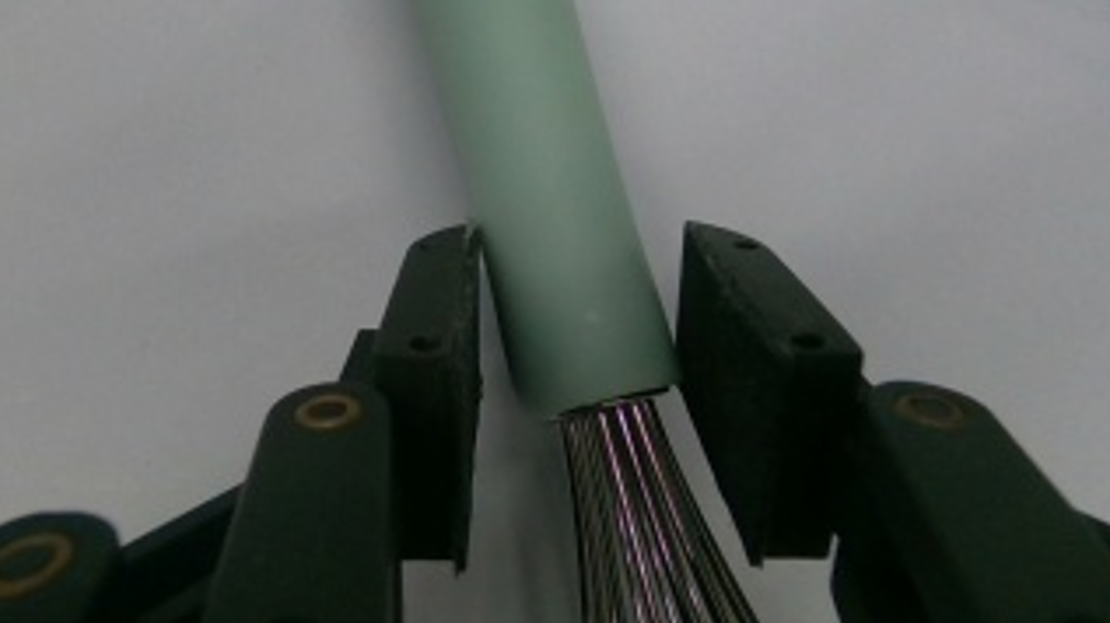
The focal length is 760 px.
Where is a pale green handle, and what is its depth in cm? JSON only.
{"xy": [586, 334], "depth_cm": 9.5}
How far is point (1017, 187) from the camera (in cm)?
12.9
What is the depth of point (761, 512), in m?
0.075
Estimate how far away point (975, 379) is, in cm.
12.3
